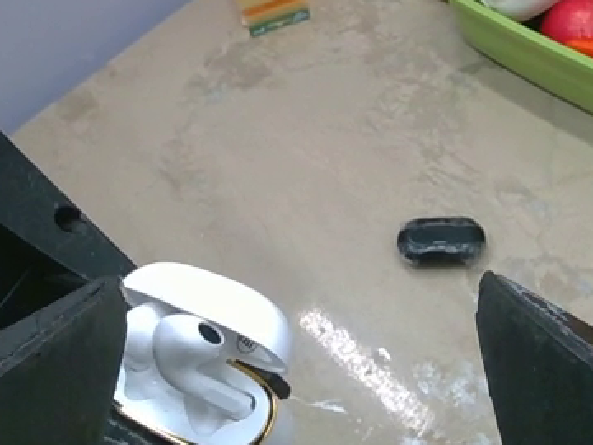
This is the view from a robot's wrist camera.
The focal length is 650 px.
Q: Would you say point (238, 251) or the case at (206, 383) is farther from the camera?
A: Point (238, 251)
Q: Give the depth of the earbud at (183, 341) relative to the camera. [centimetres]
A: ~15.8 cm
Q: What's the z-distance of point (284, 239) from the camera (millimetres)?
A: ~555 mm
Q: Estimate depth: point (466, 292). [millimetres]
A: ~489 mm
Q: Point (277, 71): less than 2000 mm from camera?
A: Yes
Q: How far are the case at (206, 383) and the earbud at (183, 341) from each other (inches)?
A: ~0.5 in
